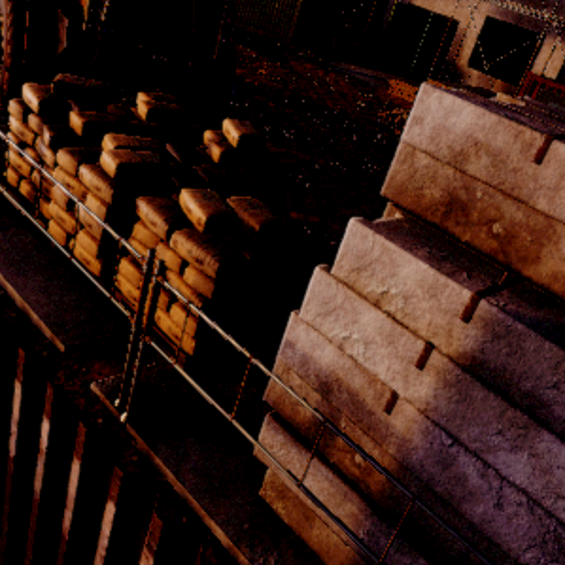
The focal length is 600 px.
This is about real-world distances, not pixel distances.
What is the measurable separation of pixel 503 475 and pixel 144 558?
2643 mm

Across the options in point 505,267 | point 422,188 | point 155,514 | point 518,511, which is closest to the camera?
point 518,511

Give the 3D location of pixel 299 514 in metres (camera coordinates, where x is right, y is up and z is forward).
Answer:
(0.13, -1.60, 4.15)

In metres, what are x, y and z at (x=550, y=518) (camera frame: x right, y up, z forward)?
(1.32, -1.16, 2.90)

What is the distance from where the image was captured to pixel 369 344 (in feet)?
11.5

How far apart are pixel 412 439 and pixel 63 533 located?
340cm

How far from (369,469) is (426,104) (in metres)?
2.27

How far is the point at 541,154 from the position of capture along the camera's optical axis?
10.6 ft

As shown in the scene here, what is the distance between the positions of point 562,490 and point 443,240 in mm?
1505

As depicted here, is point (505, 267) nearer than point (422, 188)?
Yes

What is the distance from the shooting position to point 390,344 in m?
3.39

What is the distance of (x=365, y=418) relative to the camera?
3.61 m

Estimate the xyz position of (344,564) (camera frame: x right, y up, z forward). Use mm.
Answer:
(420, -1846, 3931)

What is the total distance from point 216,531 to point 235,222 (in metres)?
2.54

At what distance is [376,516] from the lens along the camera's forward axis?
3.62 m

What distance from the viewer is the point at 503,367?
2.96 meters

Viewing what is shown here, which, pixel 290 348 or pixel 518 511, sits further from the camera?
pixel 290 348

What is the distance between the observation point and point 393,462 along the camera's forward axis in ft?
11.6

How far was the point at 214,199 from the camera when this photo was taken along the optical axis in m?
5.51

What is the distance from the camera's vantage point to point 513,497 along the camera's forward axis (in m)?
3.02

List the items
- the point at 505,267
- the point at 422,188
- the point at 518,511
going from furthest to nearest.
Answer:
the point at 422,188, the point at 505,267, the point at 518,511

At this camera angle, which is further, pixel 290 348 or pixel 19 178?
pixel 19 178

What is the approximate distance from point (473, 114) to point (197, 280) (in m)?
2.67
